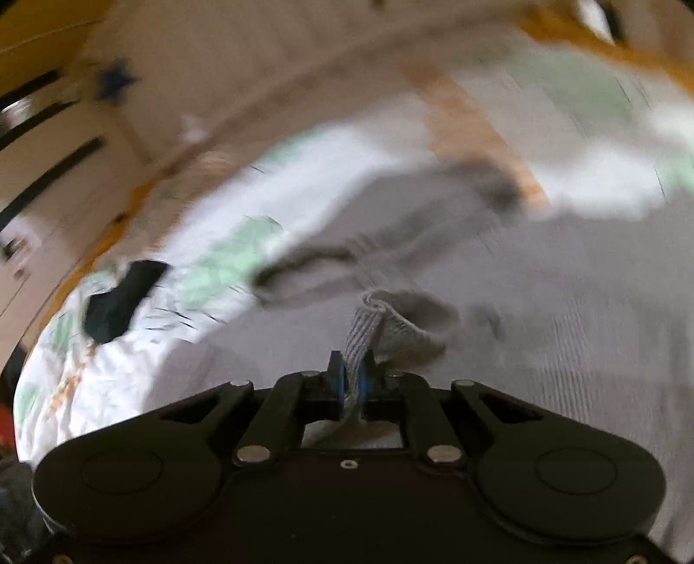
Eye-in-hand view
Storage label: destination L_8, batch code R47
Q1. Is the point seen at <391, 321> at a shallower depth than pixel <318, 167>? Return JSON.
A1. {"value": true}

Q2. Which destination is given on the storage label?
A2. The destination given is L_8.

Q3. Now find how far pixel <94, 368> is from the point seen at <391, 321>. [inches] Return JSON.
A3. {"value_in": 25.8}

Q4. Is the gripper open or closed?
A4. The gripper is nearly closed, with its fingertips close together around a bit of grey fabric.

Q5. Is pixel <500, 103> further back in the scene than pixel <597, 293>? Return JSON.
A5. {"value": true}

Q6. Pixel <496, 353> closer than 10 in to the lens? Return JSON.
A6. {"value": true}

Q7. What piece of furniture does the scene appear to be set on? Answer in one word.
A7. Bed

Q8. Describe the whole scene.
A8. A black gripper is in front of a grey knitted garment spread over a white patterned fabric with green and orange patches. A small black cloth item lies off to the left. Pale panelled walls and furniture with dark horizontal strips are blurred in the background.

